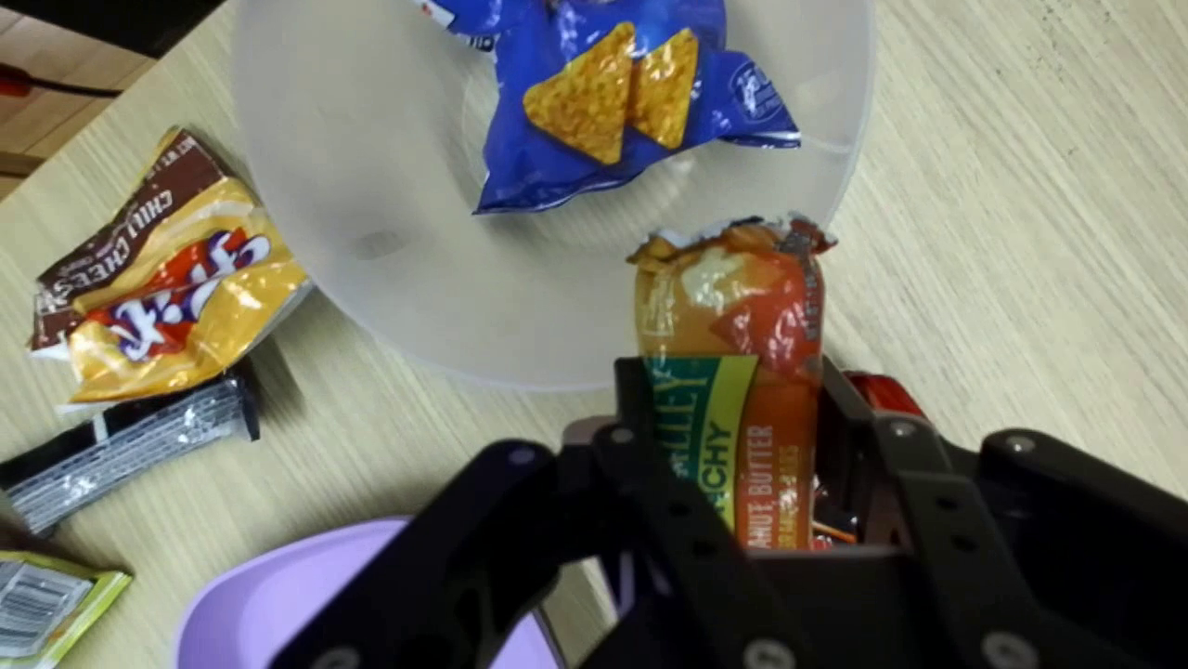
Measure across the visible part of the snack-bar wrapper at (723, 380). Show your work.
Real size ≈ 3.7 cm
Edge pixels: (651, 375), (820, 387)
Size in pixels = √((820 - 651)² + (387 - 375)²) = 169 px
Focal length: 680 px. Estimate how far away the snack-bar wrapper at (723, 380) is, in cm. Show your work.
Distance from the camera = focal length · real size / size in pixels = 680 · 3.7 / 169 = 14.9 cm
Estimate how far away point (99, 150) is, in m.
0.32
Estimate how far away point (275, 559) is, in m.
0.32
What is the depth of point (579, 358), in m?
0.23
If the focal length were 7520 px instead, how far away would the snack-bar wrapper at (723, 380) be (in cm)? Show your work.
Distance from the camera = focal length · real size / size in pixels = 7520 · 3.7 / 169 = 164.6 cm
